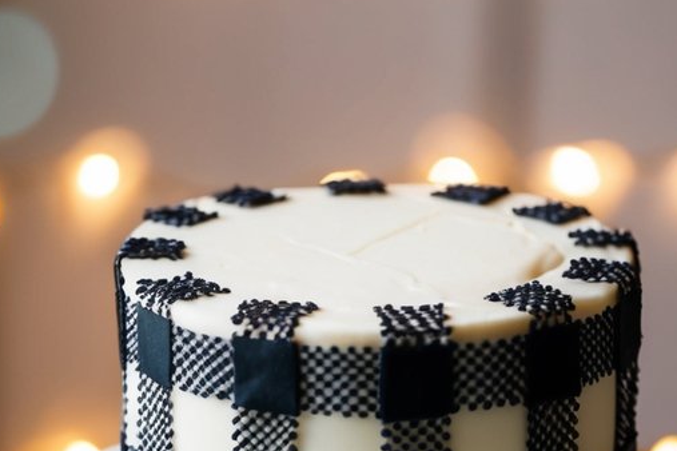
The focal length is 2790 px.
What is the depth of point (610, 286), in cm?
116.1
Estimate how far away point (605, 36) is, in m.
1.57
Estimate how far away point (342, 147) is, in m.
1.59
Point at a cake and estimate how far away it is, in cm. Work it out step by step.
Position in the image: (378, 396)
Edge pixels: (126, 391), (632, 402)
Apparent span = sqrt((632 - 126)^2 + (402 - 391)^2) = 506 px
Actual span: about 20.7 cm
Depth = focal length * actual span / apparent span = 2790 * 20.7 / 506 = 114.1 cm
